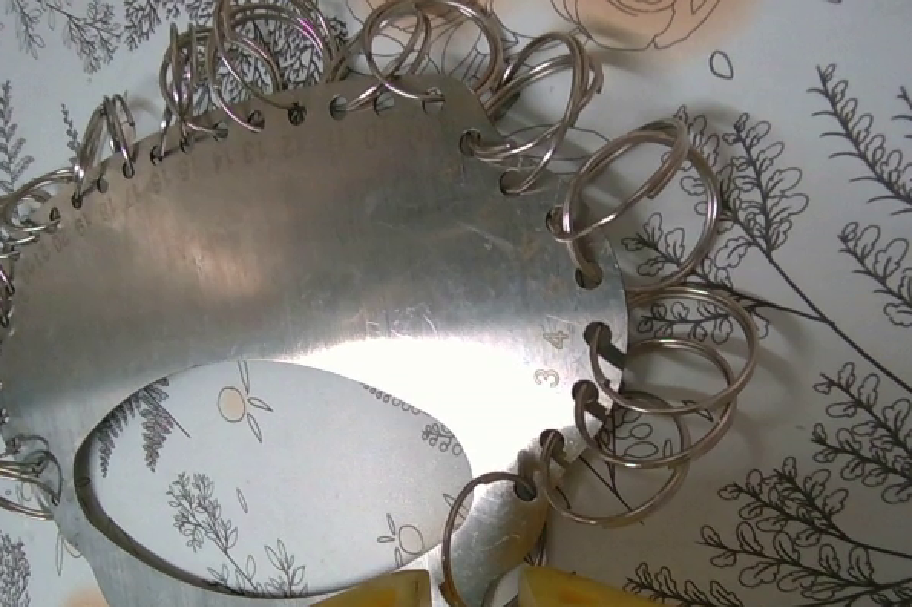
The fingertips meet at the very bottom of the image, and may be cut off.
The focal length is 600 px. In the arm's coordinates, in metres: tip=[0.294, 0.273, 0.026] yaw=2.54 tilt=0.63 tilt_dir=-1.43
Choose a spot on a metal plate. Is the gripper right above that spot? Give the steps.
Metal plate: at (345, 246)
Where the gripper would land: (504, 571)
Error right in the image ≈ -0.027 m
Error up in the image ≈ 0.059 m
Image right, in the arm's axes = (cos(yaw), sin(yaw)) = (cos(2.54), sin(2.54)) = (-0.824, 0.566)
Image up, in the arm's axes = (-sin(yaw), cos(yaw)) = (-0.566, -0.824)
Move = error right · image right + error up · image up = -0.027 · (-0.824, 0.566) + 0.059 · (-0.566, -0.824) = (-0.011, -0.064) m
Target = tip + move = (0.294, 0.273) + (-0.011, -0.064) = (0.283, 0.209) m
Length of the move = √((-0.011)² + (-0.064)²) = 0.065 m
Lined up (within 0.02 m)? 0.065 ≥ 0.02, so no
